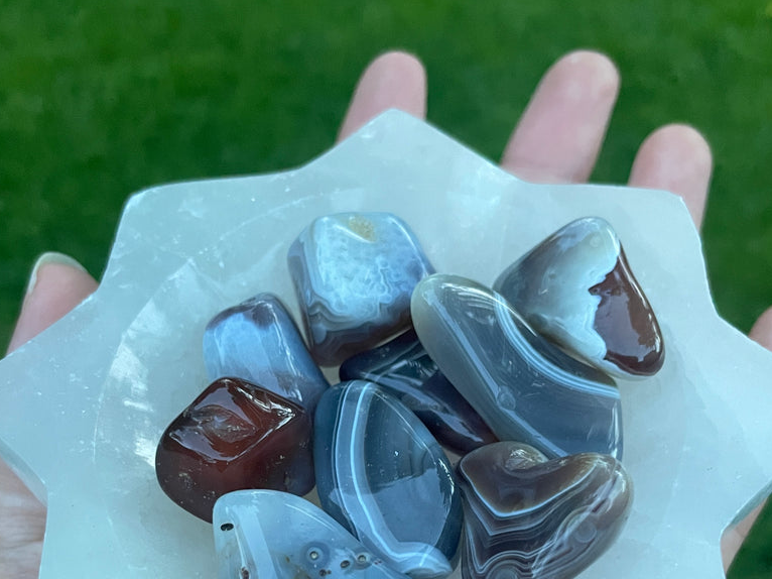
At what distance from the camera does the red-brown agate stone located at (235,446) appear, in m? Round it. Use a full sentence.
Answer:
Relative to the camera, the red-brown agate stone located at (235,446) sits at a depth of 0.21 metres.
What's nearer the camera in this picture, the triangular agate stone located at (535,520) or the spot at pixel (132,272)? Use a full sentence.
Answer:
Between the spot at pixel (132,272) and the triangular agate stone located at (535,520), the nearer to the camera turns out to be the triangular agate stone located at (535,520).
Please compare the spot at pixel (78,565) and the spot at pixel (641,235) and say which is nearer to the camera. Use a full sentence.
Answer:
Of the spot at pixel (78,565) and the spot at pixel (641,235), the lower depth value goes to the spot at pixel (78,565).
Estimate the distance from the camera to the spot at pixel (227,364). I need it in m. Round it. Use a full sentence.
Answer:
The image puts the spot at pixel (227,364) at a depth of 0.22 metres.
